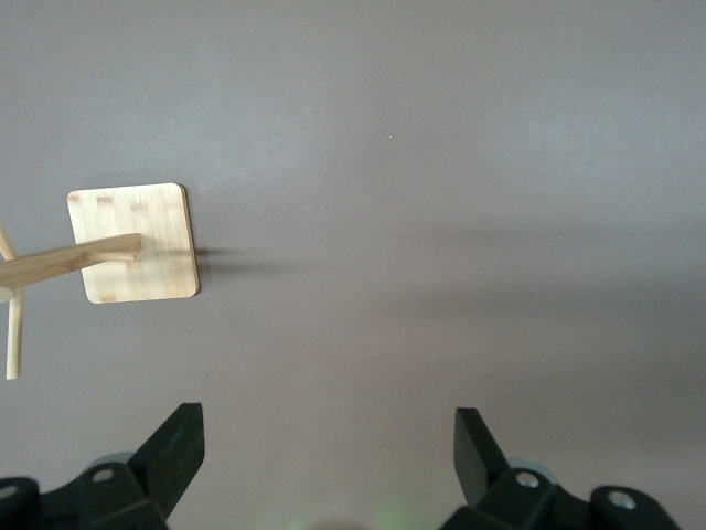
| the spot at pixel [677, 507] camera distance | 677 millimeters. |
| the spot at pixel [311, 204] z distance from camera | 590 millimeters. |
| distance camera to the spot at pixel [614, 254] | 600 millimeters. |
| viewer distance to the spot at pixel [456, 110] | 565 millimeters. |
